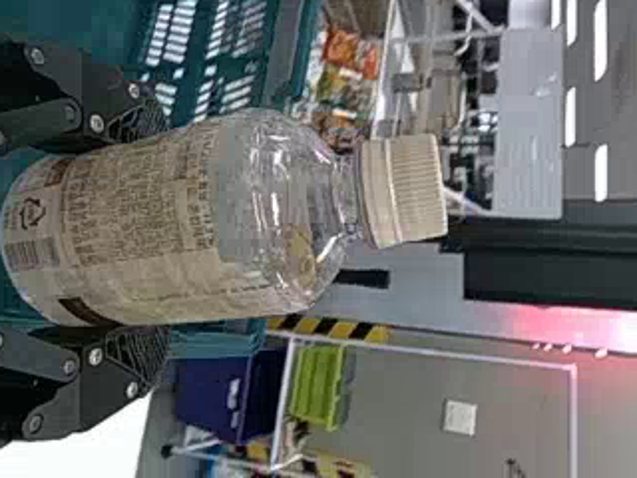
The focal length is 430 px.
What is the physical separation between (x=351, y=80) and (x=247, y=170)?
1.569 meters

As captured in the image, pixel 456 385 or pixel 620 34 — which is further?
pixel 620 34

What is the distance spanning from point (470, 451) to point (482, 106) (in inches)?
323.74

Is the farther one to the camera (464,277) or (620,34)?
(620,34)

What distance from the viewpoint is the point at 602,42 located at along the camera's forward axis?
18.989 ft

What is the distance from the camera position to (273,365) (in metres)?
1.964

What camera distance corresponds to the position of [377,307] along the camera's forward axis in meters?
2.144

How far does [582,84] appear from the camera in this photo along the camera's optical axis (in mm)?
6489

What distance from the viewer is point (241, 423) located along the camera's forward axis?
5.420 feet

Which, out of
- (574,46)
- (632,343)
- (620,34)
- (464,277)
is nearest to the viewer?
(464,277)

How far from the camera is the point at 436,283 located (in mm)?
2057

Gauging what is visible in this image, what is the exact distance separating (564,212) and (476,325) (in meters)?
0.808

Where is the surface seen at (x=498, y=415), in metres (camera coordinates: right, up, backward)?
(0.770, -0.753, -1.821)

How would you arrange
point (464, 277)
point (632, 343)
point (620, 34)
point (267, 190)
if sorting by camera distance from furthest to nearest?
point (620, 34) → point (632, 343) → point (464, 277) → point (267, 190)

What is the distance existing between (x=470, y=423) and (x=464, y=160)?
26.446 ft

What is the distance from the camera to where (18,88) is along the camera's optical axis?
128 mm

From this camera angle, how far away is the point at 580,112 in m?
6.645

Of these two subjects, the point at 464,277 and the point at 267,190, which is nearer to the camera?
the point at 267,190

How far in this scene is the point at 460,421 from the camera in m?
1.866

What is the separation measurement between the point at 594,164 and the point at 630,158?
1383 mm

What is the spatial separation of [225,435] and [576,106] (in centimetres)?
734.0

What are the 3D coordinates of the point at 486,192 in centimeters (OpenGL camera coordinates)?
(352.4, 98.2, -894.8)

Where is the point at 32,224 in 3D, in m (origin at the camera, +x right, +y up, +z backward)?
(-0.096, 0.005, -0.146)
